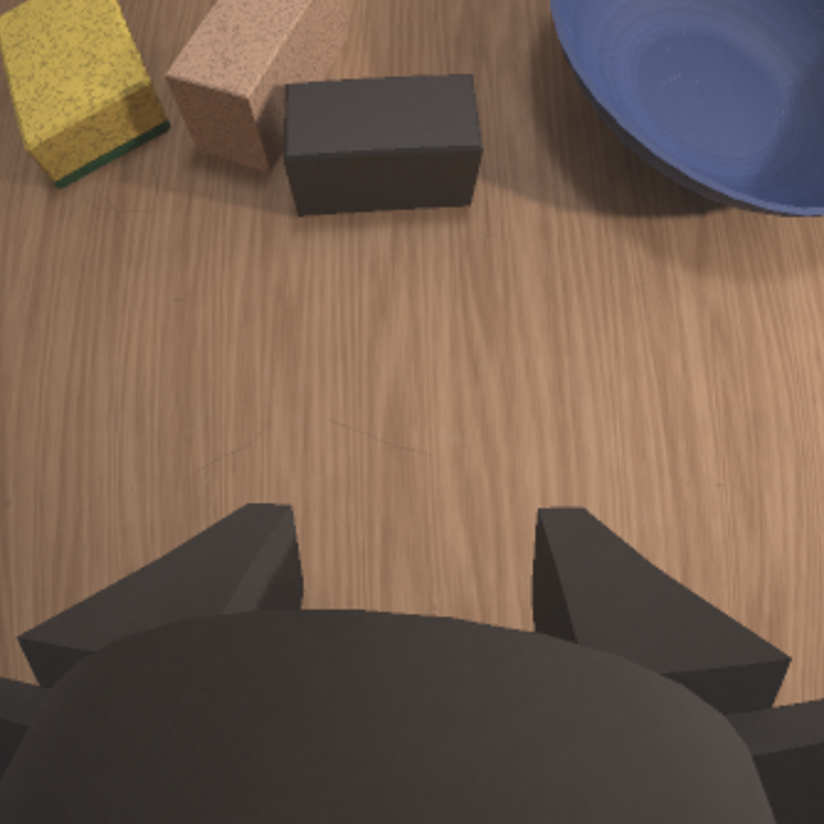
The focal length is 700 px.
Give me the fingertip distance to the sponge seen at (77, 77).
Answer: 23.4 centimetres
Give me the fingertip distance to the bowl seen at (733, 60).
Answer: 29.1 centimetres
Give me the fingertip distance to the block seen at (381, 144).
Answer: 15.3 centimetres
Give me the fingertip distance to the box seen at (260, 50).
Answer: 18.7 centimetres
